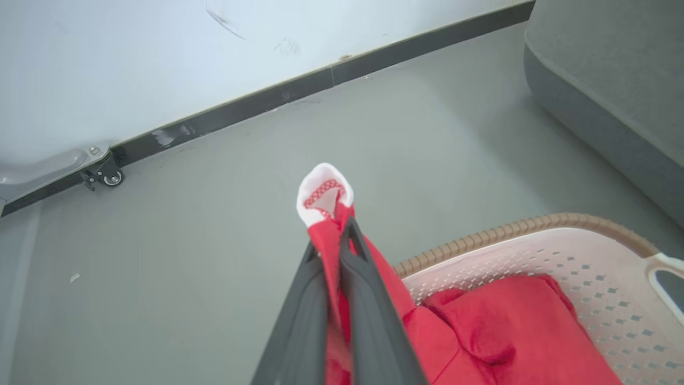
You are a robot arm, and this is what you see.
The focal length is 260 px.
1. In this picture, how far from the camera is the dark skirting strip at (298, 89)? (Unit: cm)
Around 54.5 centimeters.
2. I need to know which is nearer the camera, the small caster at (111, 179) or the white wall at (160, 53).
the white wall
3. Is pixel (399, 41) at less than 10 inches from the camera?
no
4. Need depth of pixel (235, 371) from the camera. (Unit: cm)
Estimated at 32.1 centimeters.
